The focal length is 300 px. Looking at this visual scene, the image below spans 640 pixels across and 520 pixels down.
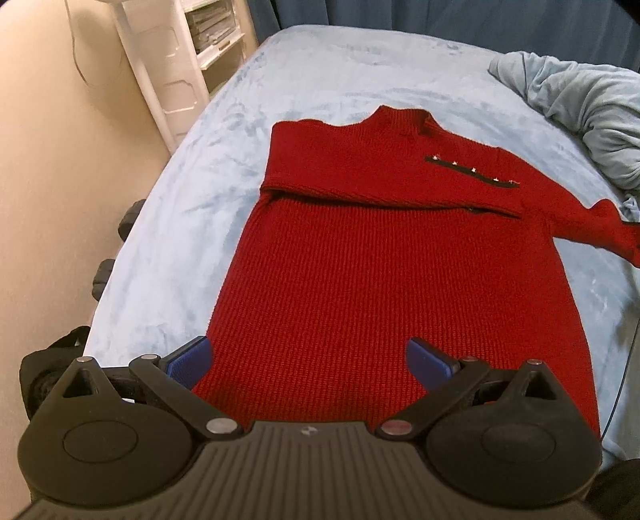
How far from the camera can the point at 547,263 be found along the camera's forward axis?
1.073 ft

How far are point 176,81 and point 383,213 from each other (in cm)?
90.3

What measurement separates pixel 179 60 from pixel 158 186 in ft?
2.019

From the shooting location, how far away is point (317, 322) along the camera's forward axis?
309 millimetres

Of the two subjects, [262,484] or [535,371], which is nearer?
[262,484]

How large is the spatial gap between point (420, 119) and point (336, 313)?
391 millimetres

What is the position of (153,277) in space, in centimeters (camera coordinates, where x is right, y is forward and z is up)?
(-21.7, 36.7, -1.5)

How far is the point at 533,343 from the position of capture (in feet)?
0.894

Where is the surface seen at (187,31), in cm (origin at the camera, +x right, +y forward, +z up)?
(-39.1, 65.5, 73.4)

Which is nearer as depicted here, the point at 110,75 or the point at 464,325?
the point at 464,325

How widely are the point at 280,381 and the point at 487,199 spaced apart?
1.239 feet

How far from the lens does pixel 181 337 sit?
0.316 meters

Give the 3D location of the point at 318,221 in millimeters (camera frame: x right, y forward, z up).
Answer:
(8, 384, 58)

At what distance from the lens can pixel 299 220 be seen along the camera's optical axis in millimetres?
386

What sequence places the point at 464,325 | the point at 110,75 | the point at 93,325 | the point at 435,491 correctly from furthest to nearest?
the point at 110,75 → the point at 93,325 → the point at 464,325 → the point at 435,491

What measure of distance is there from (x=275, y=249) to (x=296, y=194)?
95 millimetres

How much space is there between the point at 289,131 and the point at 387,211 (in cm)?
21.3

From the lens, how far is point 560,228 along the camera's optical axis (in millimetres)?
357

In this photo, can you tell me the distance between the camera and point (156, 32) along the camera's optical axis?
623 mm

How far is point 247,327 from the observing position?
0.307 metres

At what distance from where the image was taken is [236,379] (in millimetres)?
275

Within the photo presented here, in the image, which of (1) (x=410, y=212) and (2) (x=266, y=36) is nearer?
(1) (x=410, y=212)

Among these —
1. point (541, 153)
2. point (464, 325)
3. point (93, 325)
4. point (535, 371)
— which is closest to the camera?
point (535, 371)
